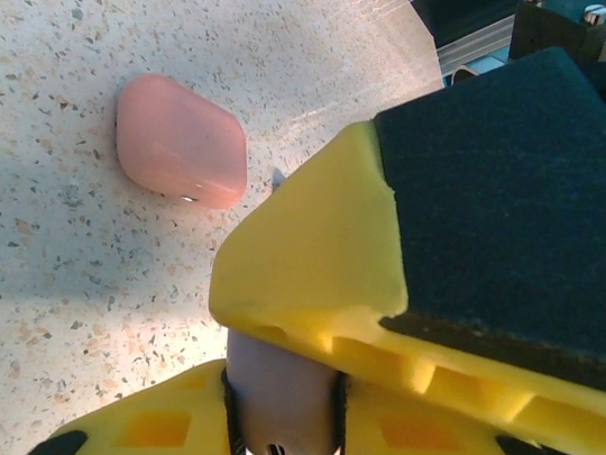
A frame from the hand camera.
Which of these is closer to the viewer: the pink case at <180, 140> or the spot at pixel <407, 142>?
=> the spot at pixel <407, 142>
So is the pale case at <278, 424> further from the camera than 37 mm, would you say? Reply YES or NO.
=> YES
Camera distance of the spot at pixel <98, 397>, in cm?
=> 12.9 cm
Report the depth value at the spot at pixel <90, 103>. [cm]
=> 15.1 cm
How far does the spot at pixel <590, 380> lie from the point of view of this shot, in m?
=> 0.044 m
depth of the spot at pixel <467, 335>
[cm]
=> 4.7 cm
